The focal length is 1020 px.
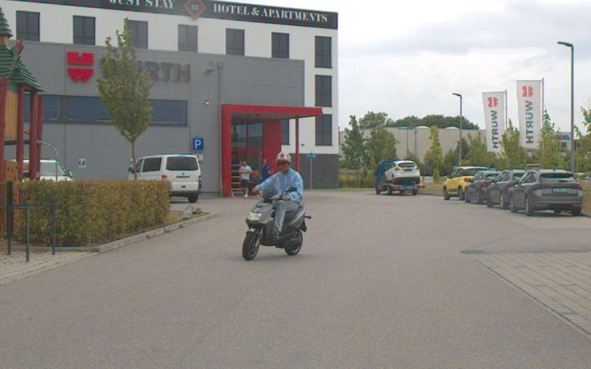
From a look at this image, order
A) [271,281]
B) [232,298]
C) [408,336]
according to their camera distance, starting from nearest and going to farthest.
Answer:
[408,336], [232,298], [271,281]

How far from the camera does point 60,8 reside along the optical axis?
76699mm

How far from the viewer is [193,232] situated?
2383 cm

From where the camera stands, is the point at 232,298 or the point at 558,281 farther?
the point at 558,281

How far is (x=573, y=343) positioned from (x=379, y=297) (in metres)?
3.33

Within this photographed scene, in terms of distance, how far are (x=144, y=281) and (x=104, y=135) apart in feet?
115

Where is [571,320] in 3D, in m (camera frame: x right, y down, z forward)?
(2.79, 1.32, 10.14)

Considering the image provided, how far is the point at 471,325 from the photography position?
380 inches

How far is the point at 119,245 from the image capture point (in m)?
19.1

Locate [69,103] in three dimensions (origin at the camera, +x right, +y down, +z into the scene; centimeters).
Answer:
(-1022, -351, 4710)

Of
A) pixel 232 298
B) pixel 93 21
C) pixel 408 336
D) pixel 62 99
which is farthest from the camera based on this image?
pixel 93 21

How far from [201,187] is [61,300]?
32.6 m

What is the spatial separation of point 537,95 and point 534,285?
158ft

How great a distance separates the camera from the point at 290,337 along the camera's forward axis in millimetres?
8916

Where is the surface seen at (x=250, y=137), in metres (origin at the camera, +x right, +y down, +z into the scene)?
(-2.42, -2.44, 55.54)

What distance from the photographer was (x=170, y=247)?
18.9 metres

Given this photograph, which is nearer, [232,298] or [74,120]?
[232,298]

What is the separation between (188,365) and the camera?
780cm

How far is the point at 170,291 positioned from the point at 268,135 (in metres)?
44.0

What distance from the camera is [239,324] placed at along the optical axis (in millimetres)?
9733

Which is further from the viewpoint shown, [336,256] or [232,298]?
[336,256]

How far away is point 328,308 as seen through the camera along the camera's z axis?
35.7 ft

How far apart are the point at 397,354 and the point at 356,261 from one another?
26.9 feet
